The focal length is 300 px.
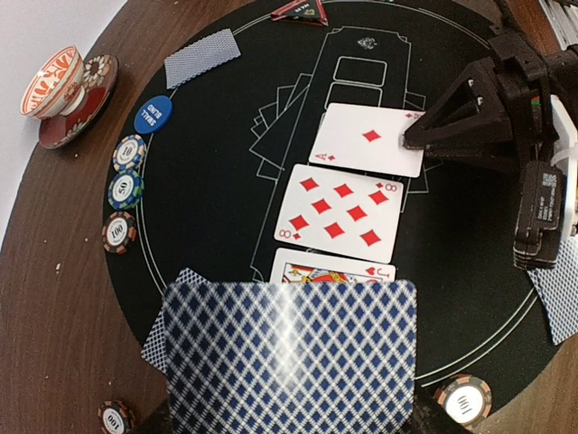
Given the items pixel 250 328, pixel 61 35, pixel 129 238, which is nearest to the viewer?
pixel 250 328

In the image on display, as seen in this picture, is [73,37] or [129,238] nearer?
[129,238]

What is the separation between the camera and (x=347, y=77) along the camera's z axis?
25.2 cm

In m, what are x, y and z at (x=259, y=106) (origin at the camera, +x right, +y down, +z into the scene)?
(-0.034, -0.108, 0.259)

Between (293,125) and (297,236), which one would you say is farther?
(293,125)

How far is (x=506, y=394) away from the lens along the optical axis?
15.8 cm

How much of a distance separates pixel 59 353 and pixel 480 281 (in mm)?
394

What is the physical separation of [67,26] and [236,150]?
445 millimetres

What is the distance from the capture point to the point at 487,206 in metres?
0.198

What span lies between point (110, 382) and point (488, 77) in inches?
15.01

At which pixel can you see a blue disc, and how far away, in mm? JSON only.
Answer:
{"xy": [152, 115], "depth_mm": 280}

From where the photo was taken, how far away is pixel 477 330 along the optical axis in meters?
0.176

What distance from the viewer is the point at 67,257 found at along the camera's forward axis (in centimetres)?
26.2

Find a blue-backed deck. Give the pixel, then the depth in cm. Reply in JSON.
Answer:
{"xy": [293, 357], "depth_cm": 6.0}

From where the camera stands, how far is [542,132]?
0.139 meters

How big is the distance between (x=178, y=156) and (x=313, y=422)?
0.837ft

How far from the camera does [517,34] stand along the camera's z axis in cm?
12.7

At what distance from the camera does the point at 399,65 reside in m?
0.246

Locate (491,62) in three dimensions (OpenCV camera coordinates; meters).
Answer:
(0.129, -0.108, 0.153)
